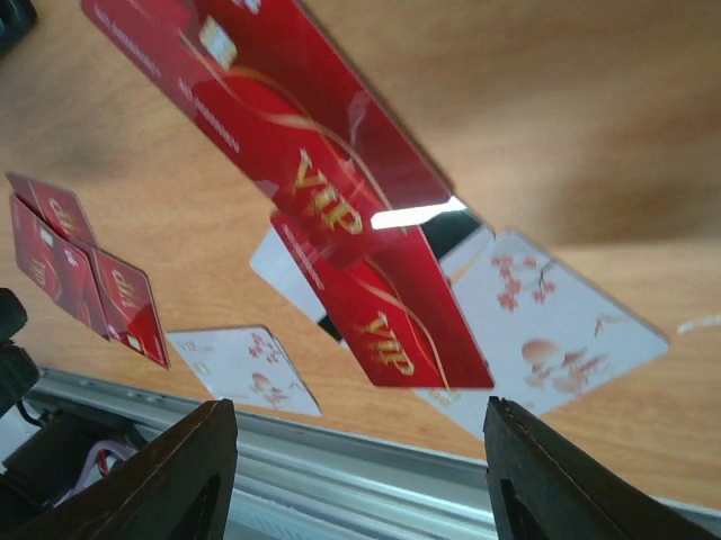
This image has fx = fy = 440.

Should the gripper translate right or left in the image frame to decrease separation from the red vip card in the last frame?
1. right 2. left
2
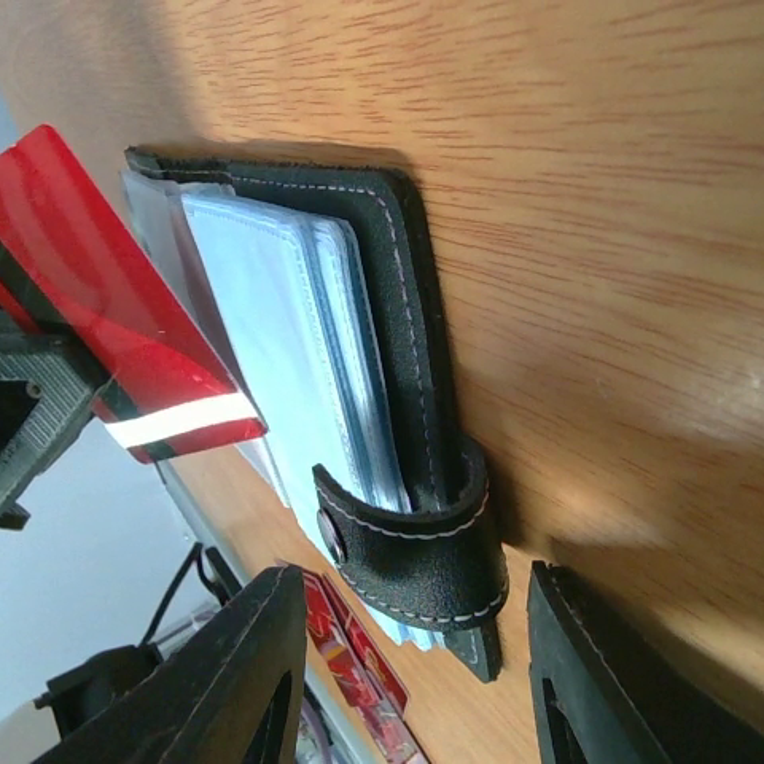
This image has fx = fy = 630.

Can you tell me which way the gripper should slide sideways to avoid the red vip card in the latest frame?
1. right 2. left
1
